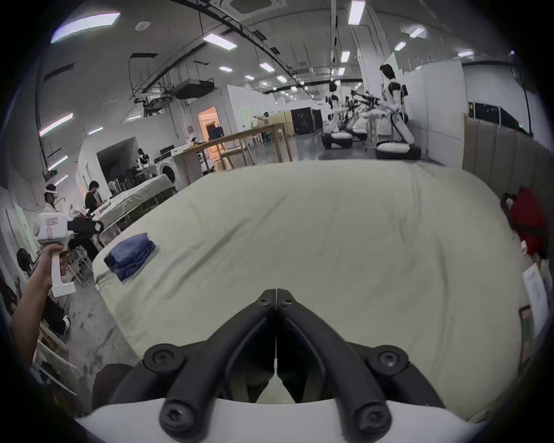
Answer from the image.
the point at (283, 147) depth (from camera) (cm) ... 488
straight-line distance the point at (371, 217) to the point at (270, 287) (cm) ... 31
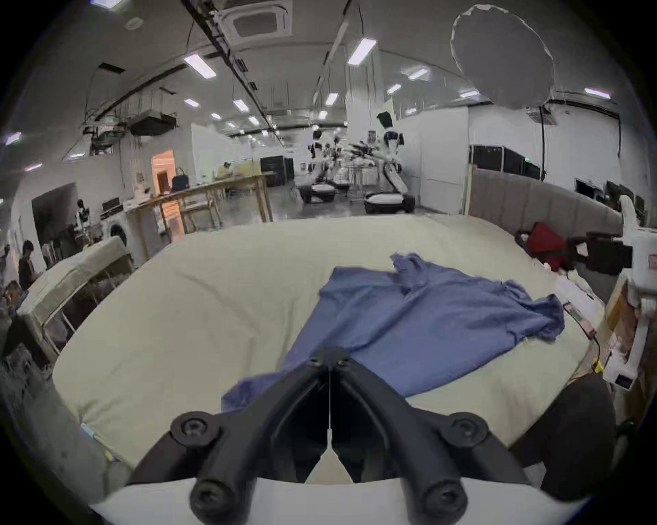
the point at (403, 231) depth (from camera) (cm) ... 84
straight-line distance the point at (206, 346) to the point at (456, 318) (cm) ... 50
